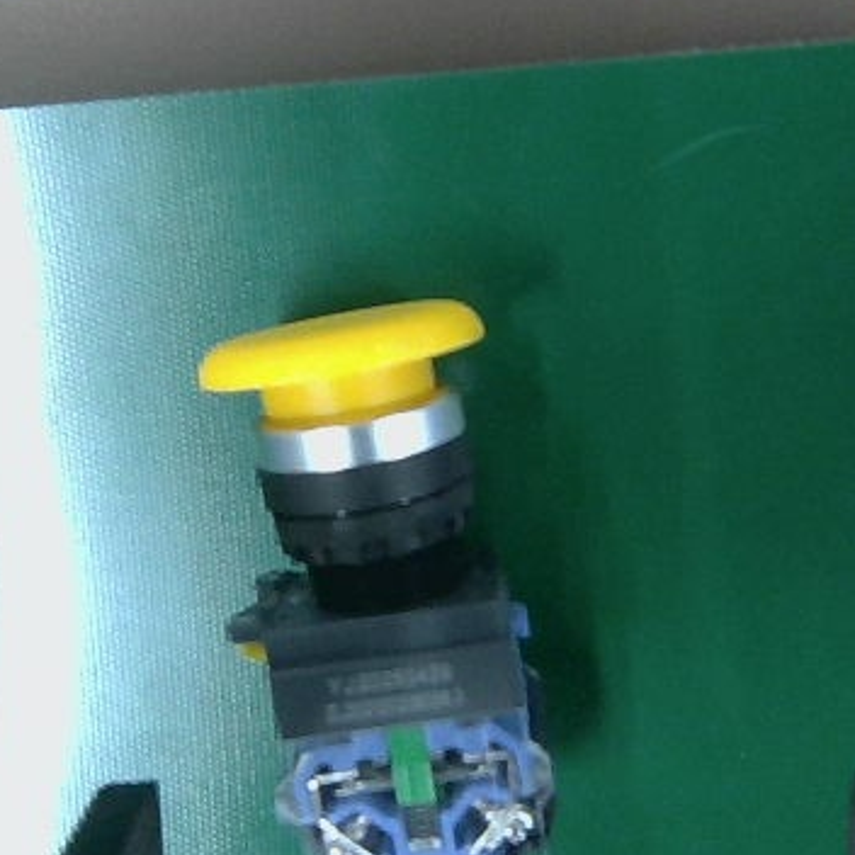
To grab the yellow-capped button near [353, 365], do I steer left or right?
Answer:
left
